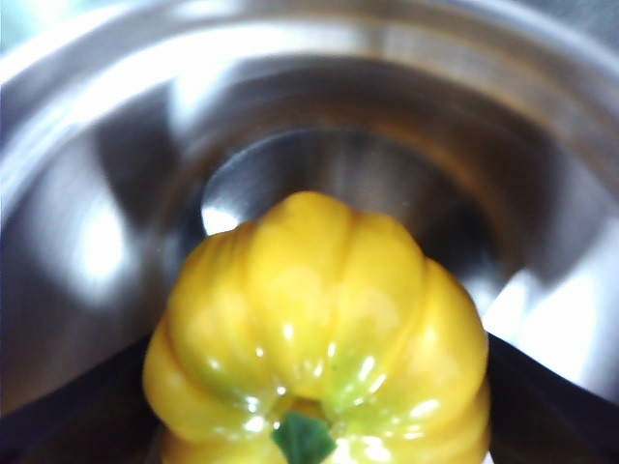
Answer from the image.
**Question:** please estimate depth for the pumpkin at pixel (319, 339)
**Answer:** 7.4 cm

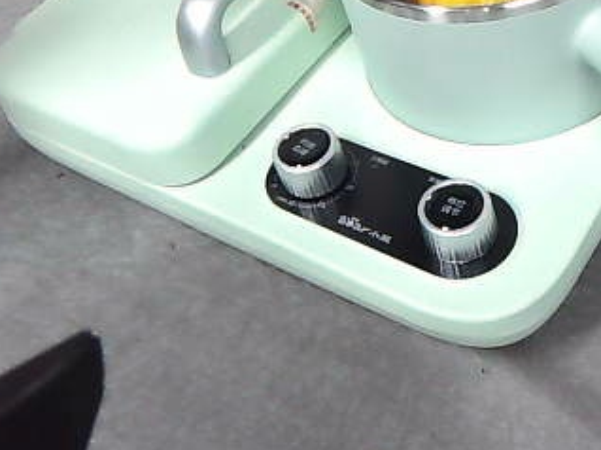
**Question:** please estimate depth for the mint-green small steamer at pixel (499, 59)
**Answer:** 36.2 cm

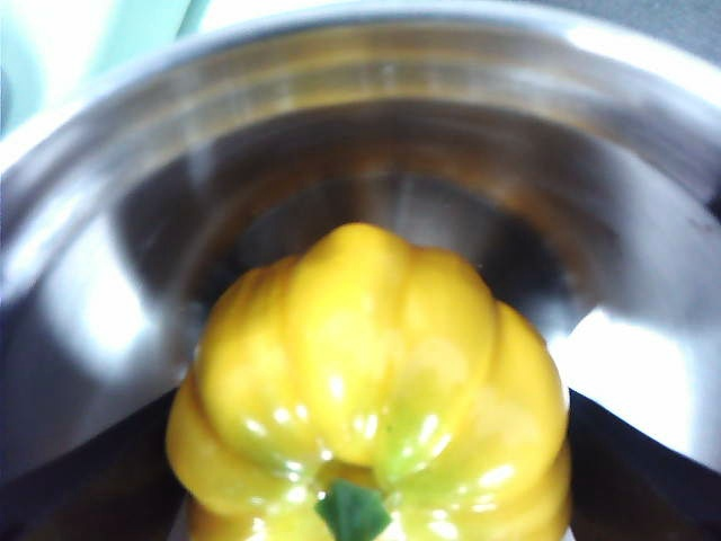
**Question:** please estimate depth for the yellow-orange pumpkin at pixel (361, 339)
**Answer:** 7.2 cm

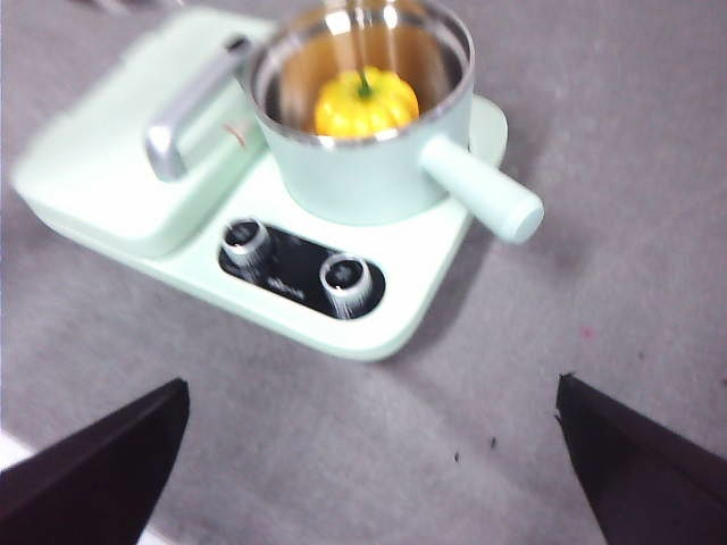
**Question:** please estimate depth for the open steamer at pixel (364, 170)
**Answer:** 33.3 cm

